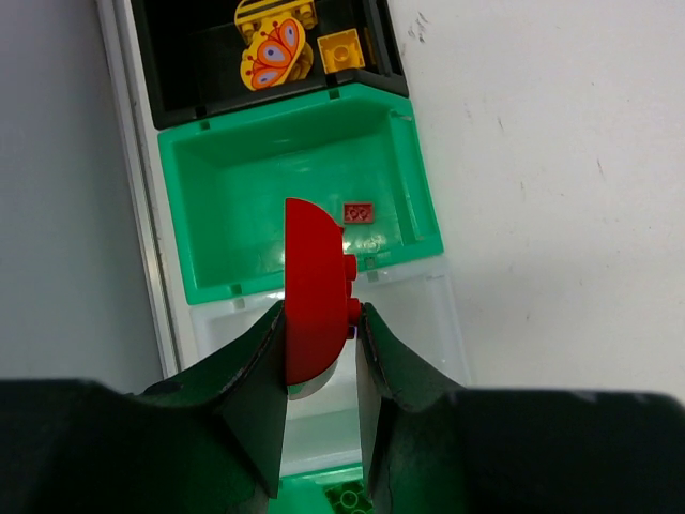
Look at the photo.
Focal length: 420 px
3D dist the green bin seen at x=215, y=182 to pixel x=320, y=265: 242 millimeters
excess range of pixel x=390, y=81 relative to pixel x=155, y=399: 232 millimeters
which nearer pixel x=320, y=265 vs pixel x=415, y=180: pixel x=320, y=265
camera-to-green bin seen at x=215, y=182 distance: 347 millimeters
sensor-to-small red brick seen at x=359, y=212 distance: 339 millimeters
